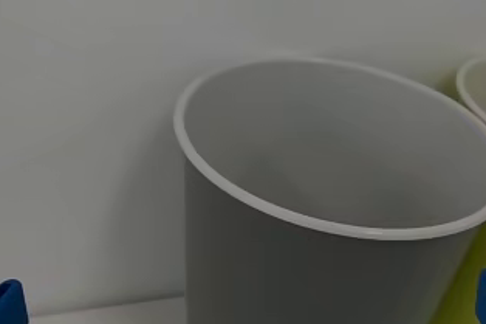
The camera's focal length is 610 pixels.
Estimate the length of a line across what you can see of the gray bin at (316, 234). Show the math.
Physical size ≈ 17.3 cm
Edge pixels: (188, 265), (466, 249)
Apparent size = √((466 - 188)² + (265 - 249)²) = 278 px
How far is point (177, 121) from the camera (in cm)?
35.8
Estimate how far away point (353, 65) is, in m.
0.462
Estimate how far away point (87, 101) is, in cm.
42.8
